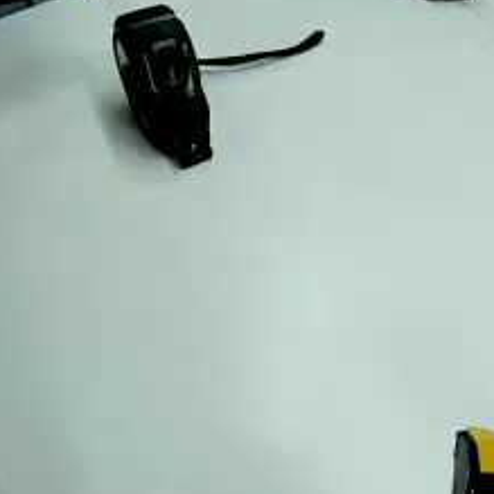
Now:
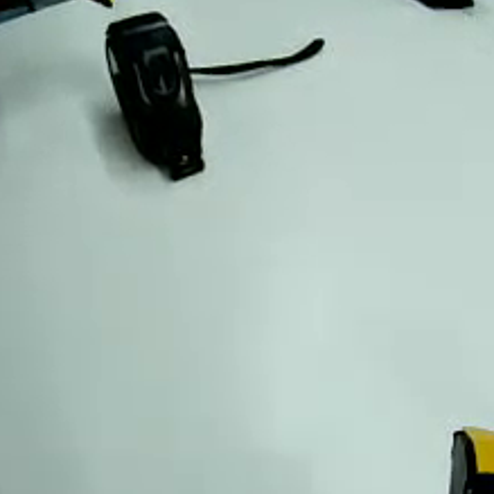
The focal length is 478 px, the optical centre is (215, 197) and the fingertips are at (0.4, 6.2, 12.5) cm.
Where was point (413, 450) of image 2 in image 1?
[413, 448]
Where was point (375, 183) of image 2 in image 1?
[377, 171]
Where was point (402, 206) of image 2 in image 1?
[404, 192]
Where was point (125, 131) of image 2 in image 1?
[132, 121]
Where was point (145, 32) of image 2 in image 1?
[153, 25]
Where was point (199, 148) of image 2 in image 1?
[207, 136]
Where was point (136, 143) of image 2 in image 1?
[144, 132]
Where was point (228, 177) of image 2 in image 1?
[234, 167]
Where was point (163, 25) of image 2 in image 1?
[171, 18]
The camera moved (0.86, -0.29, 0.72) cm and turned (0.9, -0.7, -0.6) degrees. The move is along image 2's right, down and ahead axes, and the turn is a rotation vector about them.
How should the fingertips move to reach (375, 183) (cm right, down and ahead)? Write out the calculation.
Match in image 1: (377, 171)
Lens distortion: small
With the camera's turn undone = (377, 171) rotated by (-0.9, 0.7, 0.6) degrees = (384, 180)
Disparity in x = 384 - 375 = 9 px, too small to triangulate
Depth ≈ 29.3 cm
Right of the camera ≈ 10.2 cm
Down from the camera ≈ -0.9 cm
From the fingertips = (right, down, depth) - fingertips = (10.2, -0.9, 29.3) - (0.4, 6.2, 12.5) = (9.8, -7.1, 16.8) cm
Between the fingers? no
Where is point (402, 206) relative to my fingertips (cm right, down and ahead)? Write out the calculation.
Match in image 1: (404, 192)
Lens distortion: too large to triangulate
Depth ≈ 27.8 cm
Right of the camera ≈ 11.5 cm
Down from the camera ≈ 0.5 cm
From the fingertips = (right, down, depth) - fingertips = (11.5, 0.5, 27.8) - (0.4, 6.2, 12.5) = (11.1, -5.7, 15.3) cm
Between the fingers? no
